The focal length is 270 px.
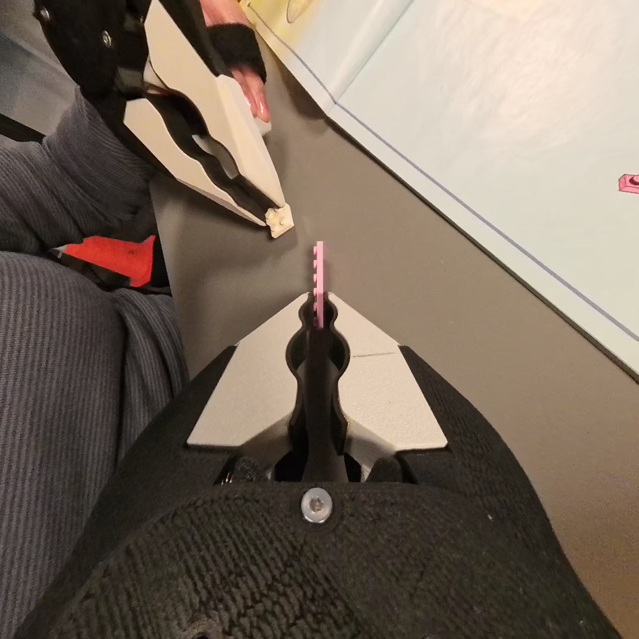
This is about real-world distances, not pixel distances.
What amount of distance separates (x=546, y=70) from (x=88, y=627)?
200 mm

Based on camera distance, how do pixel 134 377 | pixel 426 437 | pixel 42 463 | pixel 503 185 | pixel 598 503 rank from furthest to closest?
pixel 134 377 > pixel 42 463 > pixel 503 185 > pixel 598 503 > pixel 426 437

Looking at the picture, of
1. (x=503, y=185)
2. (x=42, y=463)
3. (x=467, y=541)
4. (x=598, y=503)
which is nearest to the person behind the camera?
(x=467, y=541)

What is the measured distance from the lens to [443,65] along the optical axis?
0.130 m

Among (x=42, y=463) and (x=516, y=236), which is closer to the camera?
(x=516, y=236)

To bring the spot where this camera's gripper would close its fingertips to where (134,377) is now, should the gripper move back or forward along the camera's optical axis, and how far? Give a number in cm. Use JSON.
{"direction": "forward", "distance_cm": 8.2}

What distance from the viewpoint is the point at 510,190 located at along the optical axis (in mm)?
110

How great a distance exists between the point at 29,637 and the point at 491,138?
0.187m

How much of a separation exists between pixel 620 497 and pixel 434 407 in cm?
7.3

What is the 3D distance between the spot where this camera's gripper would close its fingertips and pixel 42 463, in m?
0.206

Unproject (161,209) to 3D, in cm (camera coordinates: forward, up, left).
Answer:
(28.4, 11.6, 16.7)

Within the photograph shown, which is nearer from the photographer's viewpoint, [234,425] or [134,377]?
[234,425]

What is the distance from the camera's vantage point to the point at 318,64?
0.505 ft

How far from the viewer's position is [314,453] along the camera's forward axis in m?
0.149

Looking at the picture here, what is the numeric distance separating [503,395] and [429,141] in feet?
0.394

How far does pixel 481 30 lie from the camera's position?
12.2 centimetres

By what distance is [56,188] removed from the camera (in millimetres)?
282

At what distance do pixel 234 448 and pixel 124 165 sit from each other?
33.1 centimetres

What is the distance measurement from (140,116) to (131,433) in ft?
0.742

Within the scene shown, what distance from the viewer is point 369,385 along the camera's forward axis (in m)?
0.080

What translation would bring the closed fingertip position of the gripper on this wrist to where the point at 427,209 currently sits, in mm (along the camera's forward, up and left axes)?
(-24, 39, -52)

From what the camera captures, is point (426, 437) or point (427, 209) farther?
point (427, 209)

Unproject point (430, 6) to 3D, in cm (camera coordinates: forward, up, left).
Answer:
(13.6, 15.9, -5.6)

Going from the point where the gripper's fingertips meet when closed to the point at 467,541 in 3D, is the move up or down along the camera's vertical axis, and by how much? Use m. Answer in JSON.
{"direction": "down", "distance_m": 0.051}

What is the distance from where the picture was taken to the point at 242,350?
0.307 ft

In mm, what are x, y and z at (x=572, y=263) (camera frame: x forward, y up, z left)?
(97, 20, -91)

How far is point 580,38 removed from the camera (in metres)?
0.102
